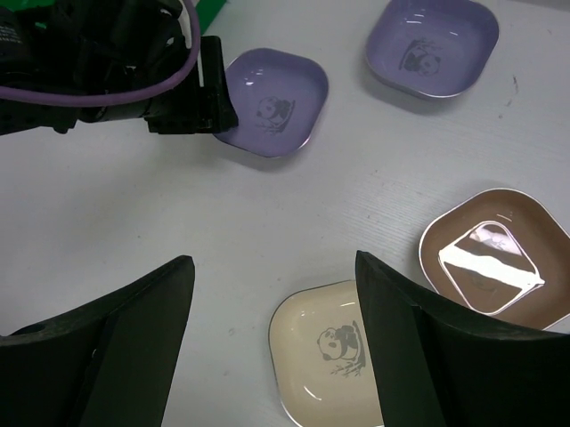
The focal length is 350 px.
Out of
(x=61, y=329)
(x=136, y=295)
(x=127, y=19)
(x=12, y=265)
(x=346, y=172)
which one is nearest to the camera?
(x=61, y=329)

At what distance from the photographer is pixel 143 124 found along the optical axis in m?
0.501

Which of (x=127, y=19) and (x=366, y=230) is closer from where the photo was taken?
(x=127, y=19)

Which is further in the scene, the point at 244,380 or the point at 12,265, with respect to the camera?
the point at 12,265

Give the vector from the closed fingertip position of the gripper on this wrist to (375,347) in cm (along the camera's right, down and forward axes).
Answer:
(3.5, 2.6, -3.0)

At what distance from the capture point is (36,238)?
0.485m

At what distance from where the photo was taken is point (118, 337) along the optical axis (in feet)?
0.270

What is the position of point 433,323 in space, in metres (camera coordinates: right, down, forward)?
(0.031, 0.023, 0.074)

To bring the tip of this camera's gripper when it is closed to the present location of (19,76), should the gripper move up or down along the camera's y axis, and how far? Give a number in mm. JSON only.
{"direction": "up", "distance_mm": 106}

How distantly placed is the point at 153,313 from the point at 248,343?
1.068 ft

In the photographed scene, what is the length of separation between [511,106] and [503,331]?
0.458 meters

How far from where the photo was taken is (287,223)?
1.422 feet

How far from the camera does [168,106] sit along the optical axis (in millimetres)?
337

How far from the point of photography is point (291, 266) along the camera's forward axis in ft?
1.379

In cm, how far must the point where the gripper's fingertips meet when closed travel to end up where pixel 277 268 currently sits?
27.7

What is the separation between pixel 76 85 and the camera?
0.804 feet

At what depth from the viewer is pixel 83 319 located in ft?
0.263

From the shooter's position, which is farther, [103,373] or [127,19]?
[127,19]

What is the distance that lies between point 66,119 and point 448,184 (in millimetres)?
389

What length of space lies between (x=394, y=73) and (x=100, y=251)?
454 millimetres

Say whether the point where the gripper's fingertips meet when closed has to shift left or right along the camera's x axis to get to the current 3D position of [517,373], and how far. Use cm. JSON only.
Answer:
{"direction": "right", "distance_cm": 3.7}

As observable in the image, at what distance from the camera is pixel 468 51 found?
1.462ft

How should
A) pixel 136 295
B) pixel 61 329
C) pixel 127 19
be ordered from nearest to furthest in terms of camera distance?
pixel 61 329
pixel 136 295
pixel 127 19

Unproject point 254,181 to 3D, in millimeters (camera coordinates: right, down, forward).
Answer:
(-42, -44, 453)

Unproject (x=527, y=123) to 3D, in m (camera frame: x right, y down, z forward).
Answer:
(0.290, -0.112, 0.419)

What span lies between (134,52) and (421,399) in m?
0.283

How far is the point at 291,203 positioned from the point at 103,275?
262 mm
